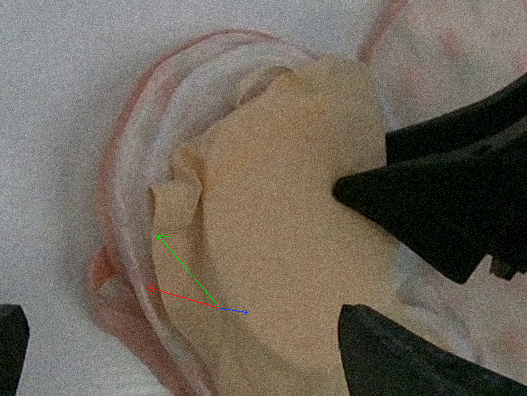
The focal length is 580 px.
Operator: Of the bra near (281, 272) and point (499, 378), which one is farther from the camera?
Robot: The bra near (281, 272).
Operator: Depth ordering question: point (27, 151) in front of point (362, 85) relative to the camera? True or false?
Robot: True.
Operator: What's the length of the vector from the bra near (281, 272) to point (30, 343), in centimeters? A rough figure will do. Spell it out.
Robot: Twelve centimetres.
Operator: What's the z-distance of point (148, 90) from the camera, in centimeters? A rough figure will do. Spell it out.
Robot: Twenty-eight centimetres.
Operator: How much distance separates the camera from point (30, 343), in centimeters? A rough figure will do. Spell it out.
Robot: Twenty-five centimetres.
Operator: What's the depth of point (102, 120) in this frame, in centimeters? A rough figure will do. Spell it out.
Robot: Twenty-eight centimetres.
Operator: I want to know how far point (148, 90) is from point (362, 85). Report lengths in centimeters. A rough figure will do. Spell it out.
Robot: Twelve centimetres.
